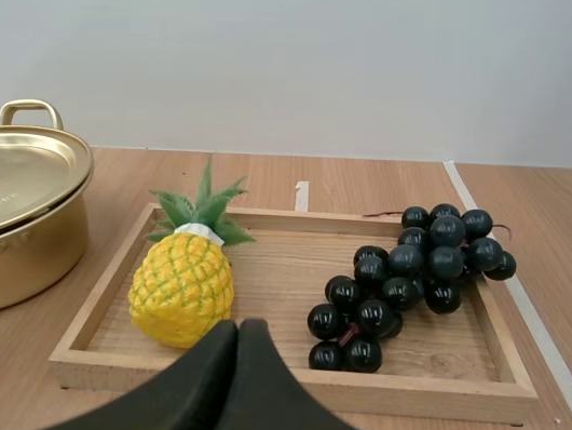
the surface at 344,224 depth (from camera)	34.6 cm
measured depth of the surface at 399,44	41.7 cm
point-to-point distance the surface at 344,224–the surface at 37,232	22.3 cm
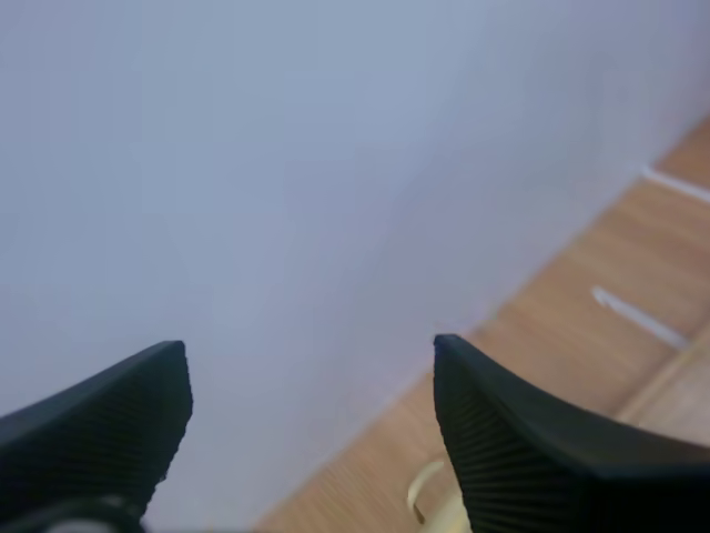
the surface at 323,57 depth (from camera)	21.0 cm
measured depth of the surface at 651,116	47.5 cm
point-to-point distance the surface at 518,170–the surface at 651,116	22.8 cm
